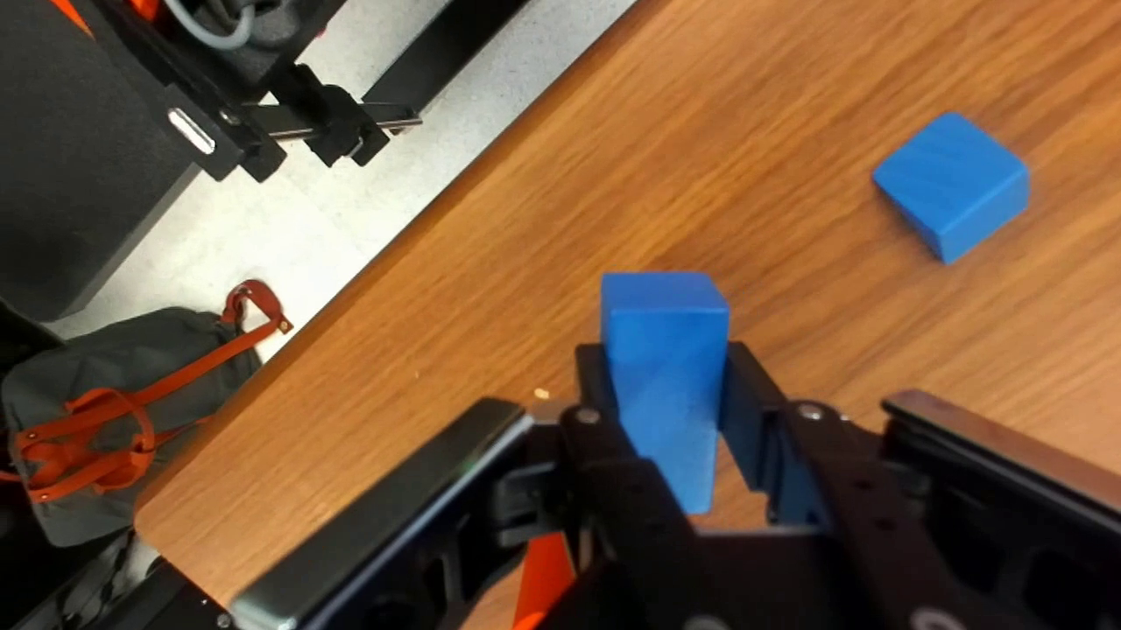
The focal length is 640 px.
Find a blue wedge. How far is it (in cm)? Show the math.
Position in the image: (949, 180)
Edges: (916, 134), (997, 230)
Span in the image = sqrt((997 - 916)^2 + (230 - 134)^2) = 126 px
Physical span: about 3.7 cm
Depth = focal length * physical span / span in the image = 640 * 3.7 / 126 = 18.8 cm
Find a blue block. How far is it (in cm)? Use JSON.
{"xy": [667, 386], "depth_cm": 16.2}
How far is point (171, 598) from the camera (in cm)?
103.1
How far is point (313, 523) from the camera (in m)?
0.272
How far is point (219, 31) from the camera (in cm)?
23.6
